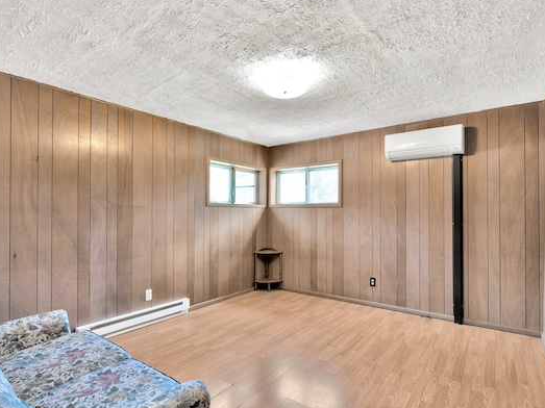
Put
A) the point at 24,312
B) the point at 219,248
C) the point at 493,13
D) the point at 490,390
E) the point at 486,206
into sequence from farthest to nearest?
the point at 219,248 > the point at 486,206 > the point at 24,312 > the point at 490,390 > the point at 493,13

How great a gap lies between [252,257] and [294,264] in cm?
66

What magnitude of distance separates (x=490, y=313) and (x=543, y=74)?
2310 millimetres

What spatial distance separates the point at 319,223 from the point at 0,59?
12.2 feet

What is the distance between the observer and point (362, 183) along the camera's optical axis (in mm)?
4072

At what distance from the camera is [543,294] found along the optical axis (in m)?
2.93

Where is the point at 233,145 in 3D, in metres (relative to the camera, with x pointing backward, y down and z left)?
(-4.47, -0.87, 0.57)

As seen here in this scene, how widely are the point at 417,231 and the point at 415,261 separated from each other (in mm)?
363

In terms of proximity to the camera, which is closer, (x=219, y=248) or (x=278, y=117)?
(x=278, y=117)

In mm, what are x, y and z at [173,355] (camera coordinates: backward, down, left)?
(-2576, 1297, 848)

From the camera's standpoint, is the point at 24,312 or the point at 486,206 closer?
the point at 24,312

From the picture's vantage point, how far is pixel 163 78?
8.12ft

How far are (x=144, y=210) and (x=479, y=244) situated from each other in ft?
11.9

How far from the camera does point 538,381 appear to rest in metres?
2.18

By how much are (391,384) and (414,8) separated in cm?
237

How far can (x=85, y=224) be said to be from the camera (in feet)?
9.28

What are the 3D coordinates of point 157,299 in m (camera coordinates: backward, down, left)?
(-3.41, 1.08, 1.30)

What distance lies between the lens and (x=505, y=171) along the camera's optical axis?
10.3 feet

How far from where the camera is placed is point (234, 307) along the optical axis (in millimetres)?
3901

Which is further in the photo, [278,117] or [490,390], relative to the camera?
[278,117]

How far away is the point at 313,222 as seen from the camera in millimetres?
4513

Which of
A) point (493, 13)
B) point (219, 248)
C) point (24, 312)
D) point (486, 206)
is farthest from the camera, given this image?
point (219, 248)

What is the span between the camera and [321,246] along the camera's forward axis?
443cm
